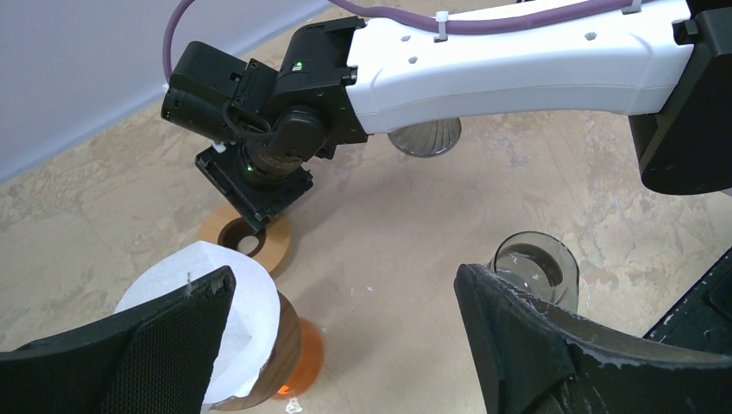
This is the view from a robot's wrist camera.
Judging by eye, the point at 702,252 is 44.5 cm from the camera.
The point at 348,370 sits 41.0 cm from the camera.
Behind the point at 277,265, at a greater camera distance, sits the point at 7,230, by 7.3 cm.
A straight line from the point at 390,391 to the point at 702,252 would be 41.0 cm long.
